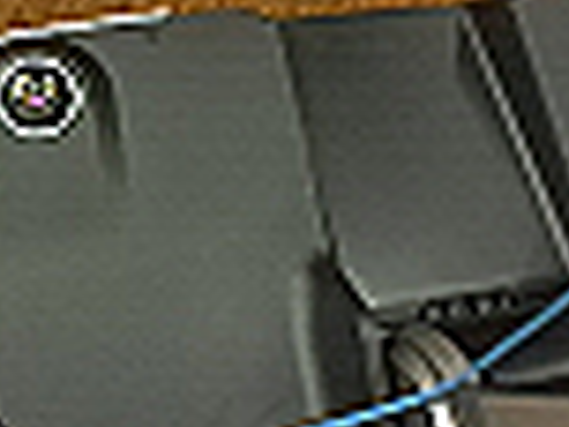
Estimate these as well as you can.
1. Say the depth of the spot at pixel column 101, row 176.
43 cm
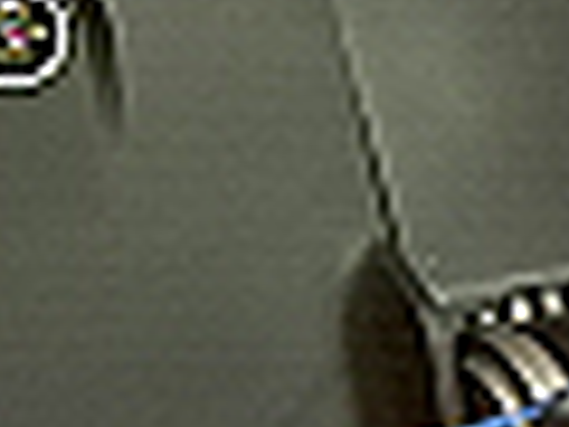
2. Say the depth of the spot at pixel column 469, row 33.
52 cm
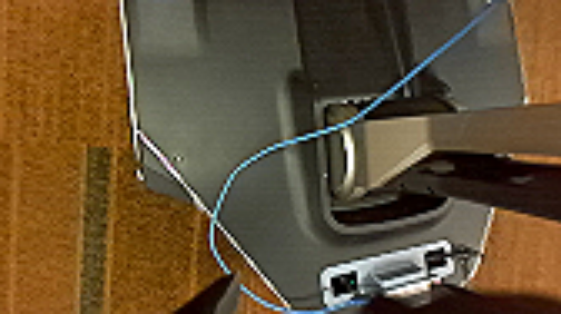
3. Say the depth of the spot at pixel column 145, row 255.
66 cm
